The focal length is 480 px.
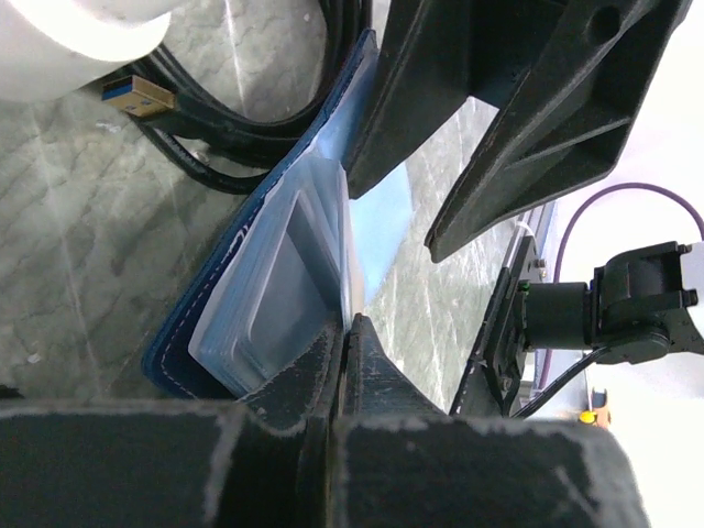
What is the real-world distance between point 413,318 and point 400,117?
0.462 ft

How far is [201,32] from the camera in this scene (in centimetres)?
16.4

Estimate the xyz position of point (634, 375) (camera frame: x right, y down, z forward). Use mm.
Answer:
(606, 240, 986)

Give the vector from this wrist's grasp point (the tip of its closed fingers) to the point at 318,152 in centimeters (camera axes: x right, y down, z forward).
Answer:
(-1.1, -5.3, 0.1)

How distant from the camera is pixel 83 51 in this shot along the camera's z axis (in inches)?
3.24

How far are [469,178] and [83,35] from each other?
0.339ft

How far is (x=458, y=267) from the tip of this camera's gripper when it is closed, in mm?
214

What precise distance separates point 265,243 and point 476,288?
27.8 cm

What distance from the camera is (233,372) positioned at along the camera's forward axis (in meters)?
0.12

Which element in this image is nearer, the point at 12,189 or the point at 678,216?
the point at 12,189

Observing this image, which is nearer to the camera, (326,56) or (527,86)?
(527,86)

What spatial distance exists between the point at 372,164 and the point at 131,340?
0.10 m

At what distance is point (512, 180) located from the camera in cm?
15.5

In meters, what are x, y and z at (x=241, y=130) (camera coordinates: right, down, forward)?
(-0.036, -0.044, 0.158)

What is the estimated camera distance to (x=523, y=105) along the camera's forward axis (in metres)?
0.14

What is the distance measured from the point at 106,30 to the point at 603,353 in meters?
0.40

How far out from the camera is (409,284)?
280mm

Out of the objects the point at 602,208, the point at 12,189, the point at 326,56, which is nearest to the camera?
the point at 12,189

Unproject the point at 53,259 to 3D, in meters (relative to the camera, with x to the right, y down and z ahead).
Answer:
(-0.074, -0.001, 0.121)

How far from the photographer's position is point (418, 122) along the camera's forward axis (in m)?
0.18

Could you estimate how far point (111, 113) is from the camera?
135 mm

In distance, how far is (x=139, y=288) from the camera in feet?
0.46

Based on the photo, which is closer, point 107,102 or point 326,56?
point 107,102

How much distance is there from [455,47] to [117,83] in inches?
4.61

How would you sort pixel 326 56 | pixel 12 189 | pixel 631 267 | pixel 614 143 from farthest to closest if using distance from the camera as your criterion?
1. pixel 631 267
2. pixel 326 56
3. pixel 614 143
4. pixel 12 189

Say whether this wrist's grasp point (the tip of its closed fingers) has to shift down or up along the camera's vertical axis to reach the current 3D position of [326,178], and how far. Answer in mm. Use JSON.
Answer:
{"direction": "up", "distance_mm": 45}

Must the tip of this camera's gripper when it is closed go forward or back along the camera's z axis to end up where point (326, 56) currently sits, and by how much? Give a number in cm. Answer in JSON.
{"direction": "forward", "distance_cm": 7.2}
